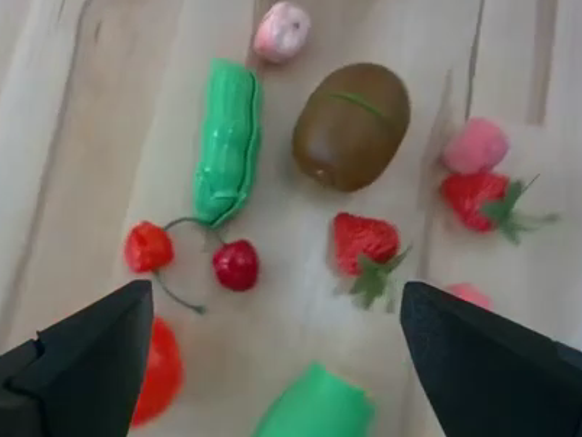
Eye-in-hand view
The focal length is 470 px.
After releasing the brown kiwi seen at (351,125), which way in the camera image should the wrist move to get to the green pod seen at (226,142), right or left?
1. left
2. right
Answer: 1
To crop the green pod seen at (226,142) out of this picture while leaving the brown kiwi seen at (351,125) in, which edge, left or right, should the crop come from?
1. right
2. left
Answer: 2
